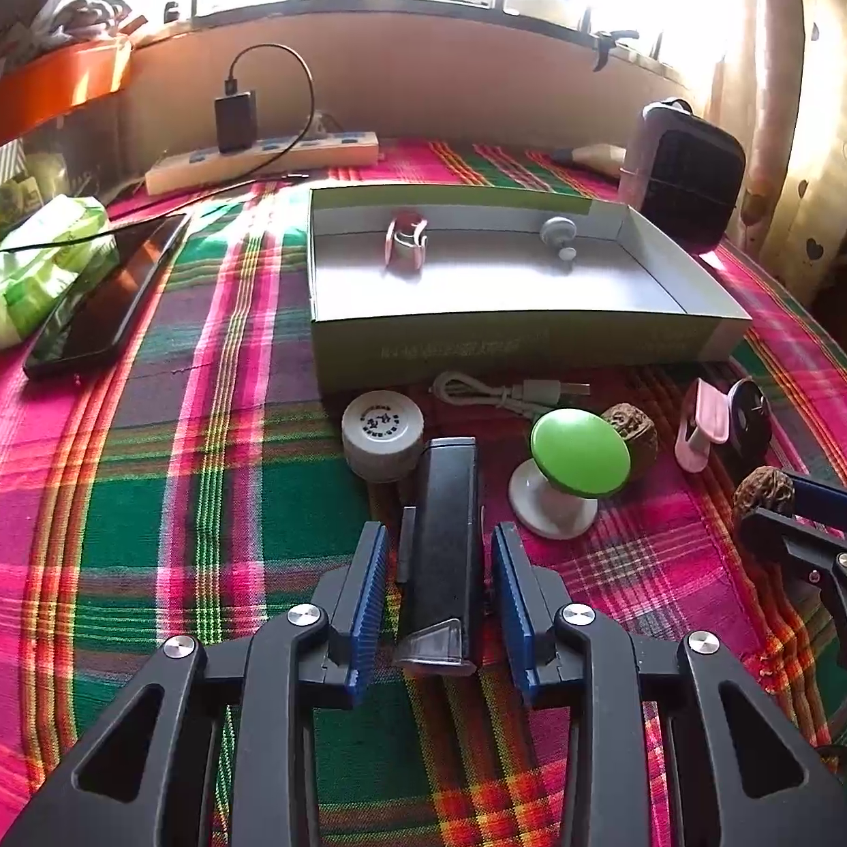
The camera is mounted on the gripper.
The phone lies at roughly 18 cm from the camera.
